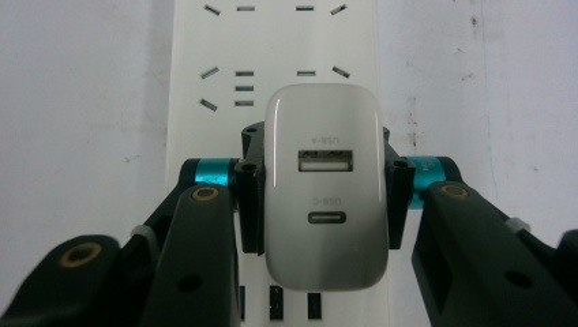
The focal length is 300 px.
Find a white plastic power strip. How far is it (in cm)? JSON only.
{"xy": [255, 45], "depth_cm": 12.3}
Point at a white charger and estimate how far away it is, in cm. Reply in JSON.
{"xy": [326, 199], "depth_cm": 8.3}
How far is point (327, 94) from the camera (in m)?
0.089
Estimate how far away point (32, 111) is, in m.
0.148
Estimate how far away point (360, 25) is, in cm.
12.4
